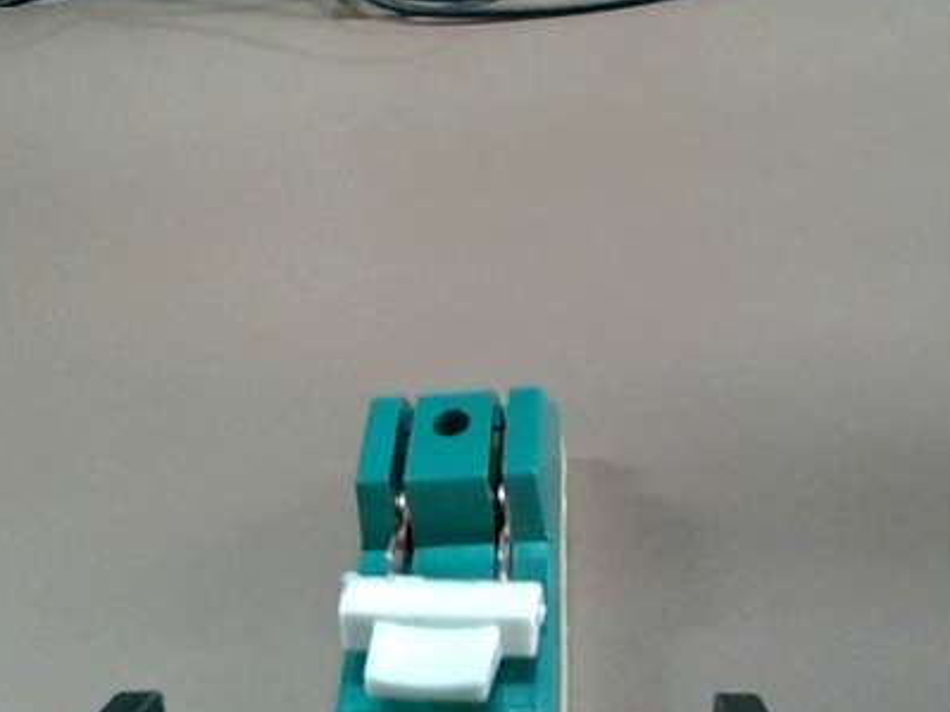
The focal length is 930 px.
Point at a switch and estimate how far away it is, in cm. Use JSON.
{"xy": [448, 663], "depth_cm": 16.9}
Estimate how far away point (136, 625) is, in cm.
23.8
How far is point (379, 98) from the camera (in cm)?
43.2
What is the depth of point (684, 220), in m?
0.33
